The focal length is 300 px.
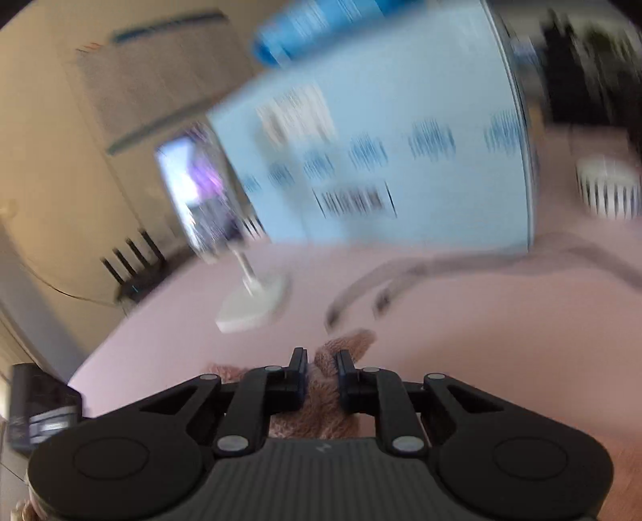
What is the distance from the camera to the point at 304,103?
0.377 metres

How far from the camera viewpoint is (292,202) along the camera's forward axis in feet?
1.811

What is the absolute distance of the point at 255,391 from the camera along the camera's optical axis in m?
0.078

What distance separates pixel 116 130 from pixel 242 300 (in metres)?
1.423

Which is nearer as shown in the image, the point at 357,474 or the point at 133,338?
the point at 357,474

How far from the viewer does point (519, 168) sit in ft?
0.782

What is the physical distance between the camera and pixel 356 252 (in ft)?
1.662

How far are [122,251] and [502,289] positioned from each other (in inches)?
65.57

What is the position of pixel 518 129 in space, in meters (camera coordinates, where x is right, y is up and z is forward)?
(0.187, 0.149, 0.214)

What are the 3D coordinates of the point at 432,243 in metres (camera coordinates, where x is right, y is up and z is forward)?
(0.147, 0.056, 0.382)

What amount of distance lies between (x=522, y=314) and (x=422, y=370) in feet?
0.406

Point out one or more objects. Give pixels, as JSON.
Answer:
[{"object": "striped bowl", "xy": [607, 186]}, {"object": "sweater", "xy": [329, 362]}]

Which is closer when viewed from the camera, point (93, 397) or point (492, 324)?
point (492, 324)

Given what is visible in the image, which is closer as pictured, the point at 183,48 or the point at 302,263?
the point at 302,263

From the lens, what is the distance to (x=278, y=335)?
1.357ft

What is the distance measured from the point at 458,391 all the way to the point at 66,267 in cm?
172.2

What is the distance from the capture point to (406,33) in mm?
219

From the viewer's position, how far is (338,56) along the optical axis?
283 millimetres
